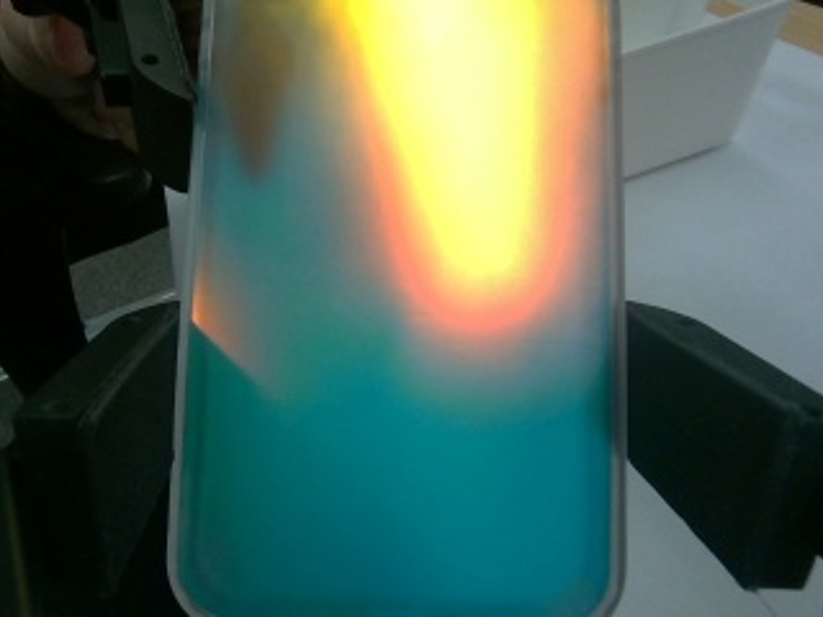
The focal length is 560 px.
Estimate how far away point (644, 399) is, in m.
0.08
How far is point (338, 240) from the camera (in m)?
0.08
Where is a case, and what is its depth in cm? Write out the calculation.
Position in the image: (399, 386)
Endpoints: (183, 308), (623, 308)
Span in pixels = 623 - 183 = 440 px
True span ≈ 6.6 cm
Distance = focal length × true span / span in pixels = 560 × 6.6 / 440 = 8.4 cm
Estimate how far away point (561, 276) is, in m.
0.08
